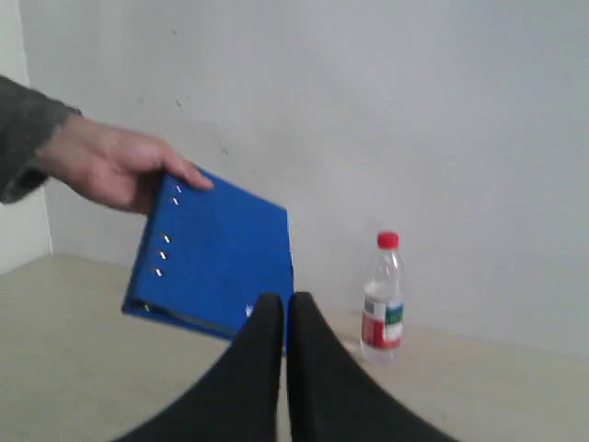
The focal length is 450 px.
Operator: What depth does the camera see point <244, 180> at? (in cm) Leave out the unit.
Robot: 90.5
Operator: What distance is point <334, 171> from the camera at? (in cm) Leave out the unit.
Robot: 82.2
Operator: How far away does point <587, 336> sit from the point where this was shot? (in cm) Leave out the unit.
Robot: 74.5
